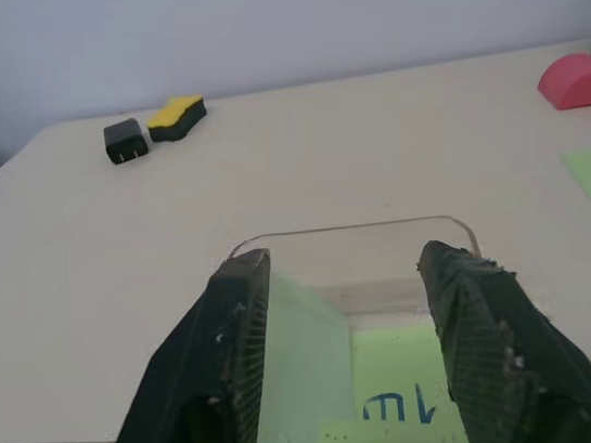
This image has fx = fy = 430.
Query: Which is closest to the camera between the spot at pixel x=381, y=416 and the spot at pixel x=207, y=291?
Result: The spot at pixel x=207, y=291.
Query: Which is closest to the camera between the spot at pixel x=228, y=288 and the spot at pixel x=360, y=406?
Result: The spot at pixel x=228, y=288.
Query: Which is closest to the camera between the spot at pixel x=8, y=169 and the spot at pixel x=573, y=189?
Result: The spot at pixel x=573, y=189.
Query: What depth does the camera see the spot at pixel x=172, y=112 at (centimetres)?
Result: 48.6 cm.
Query: How distant is the spot at pixel x=8, y=169 from the spot at pixel x=207, y=291 (centimetres)?
Result: 54.4 cm.
